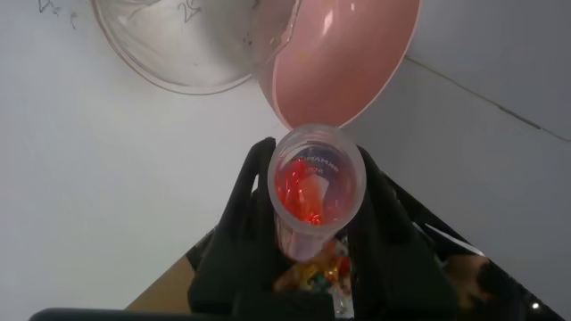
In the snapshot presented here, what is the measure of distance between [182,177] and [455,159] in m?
0.363

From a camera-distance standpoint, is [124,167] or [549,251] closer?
[124,167]

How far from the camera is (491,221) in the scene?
1.282 feet

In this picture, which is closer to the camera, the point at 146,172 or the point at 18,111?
the point at 18,111

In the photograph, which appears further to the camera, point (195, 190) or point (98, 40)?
point (195, 190)

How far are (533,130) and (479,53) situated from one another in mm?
111

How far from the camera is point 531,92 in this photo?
11.64 inches

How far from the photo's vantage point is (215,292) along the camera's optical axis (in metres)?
0.067

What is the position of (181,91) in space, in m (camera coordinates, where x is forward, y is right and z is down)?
(0.236, -0.083, -0.059)

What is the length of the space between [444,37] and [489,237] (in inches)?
10.83

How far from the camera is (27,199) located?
0.699 feet

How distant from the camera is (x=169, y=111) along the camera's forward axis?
241 millimetres

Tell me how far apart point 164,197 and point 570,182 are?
17.40 inches

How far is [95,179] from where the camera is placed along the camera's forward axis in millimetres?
238

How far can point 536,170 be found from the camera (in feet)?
1.108

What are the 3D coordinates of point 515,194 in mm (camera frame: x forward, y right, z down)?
(361, 292, 39)

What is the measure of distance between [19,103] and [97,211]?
0.118 metres

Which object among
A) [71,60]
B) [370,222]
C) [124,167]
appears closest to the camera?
[370,222]

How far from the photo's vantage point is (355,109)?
0.921 ft

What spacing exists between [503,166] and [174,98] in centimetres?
39.3

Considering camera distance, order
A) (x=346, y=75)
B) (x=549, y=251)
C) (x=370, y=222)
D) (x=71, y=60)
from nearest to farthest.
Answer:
(x=370, y=222)
(x=71, y=60)
(x=346, y=75)
(x=549, y=251)

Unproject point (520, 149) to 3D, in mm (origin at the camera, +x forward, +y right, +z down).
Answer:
(344, 285, -17)

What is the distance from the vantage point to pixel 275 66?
176mm
